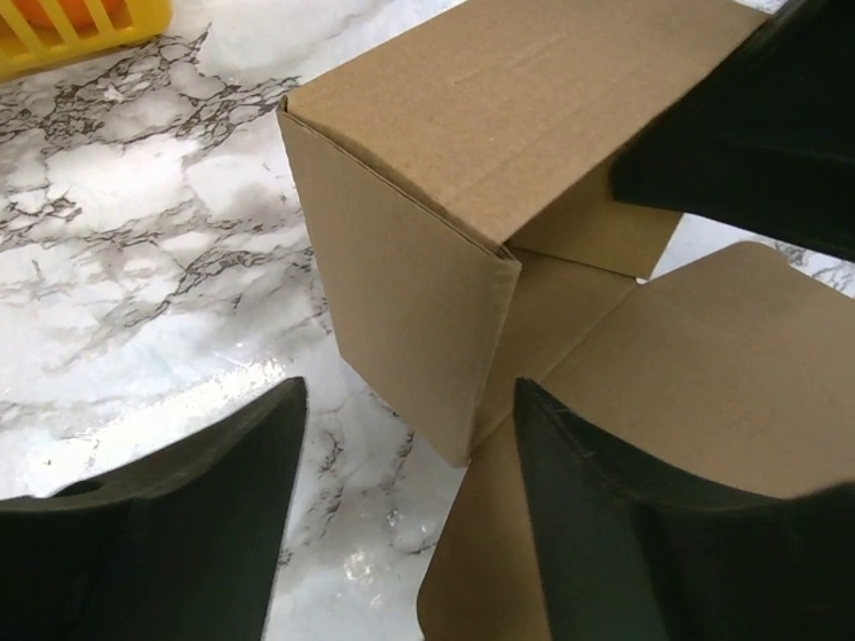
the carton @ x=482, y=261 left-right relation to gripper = right
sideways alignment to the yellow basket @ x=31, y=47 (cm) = 15.9 to the left
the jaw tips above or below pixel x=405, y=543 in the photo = above
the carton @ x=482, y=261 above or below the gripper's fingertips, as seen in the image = above
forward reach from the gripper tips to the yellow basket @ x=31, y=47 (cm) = 14.5
